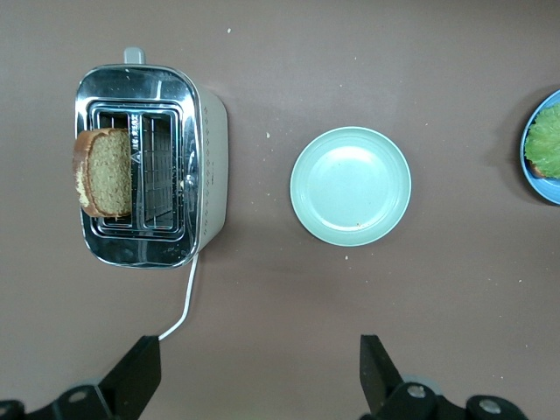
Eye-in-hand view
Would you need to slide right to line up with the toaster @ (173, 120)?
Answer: no
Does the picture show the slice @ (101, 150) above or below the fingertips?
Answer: The slice @ (101, 150) appears above the fingertips in the picture.
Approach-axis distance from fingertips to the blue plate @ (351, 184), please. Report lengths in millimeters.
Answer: 419 mm from the fingertips.
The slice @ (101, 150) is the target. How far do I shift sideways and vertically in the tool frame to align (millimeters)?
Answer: The sideways and vertical offset from the gripper's axis to the slice @ (101, 150) is 194 mm to the left and 113 mm up.
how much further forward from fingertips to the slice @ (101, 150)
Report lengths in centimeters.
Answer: The slice @ (101, 150): 22.5 cm.
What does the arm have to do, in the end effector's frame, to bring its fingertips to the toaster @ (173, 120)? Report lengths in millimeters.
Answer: You'd move 117 mm to the left, 150 mm up and 244 mm forward.
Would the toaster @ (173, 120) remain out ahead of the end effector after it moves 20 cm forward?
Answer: yes
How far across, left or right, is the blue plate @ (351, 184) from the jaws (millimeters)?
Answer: Close to 125 mm to the right.
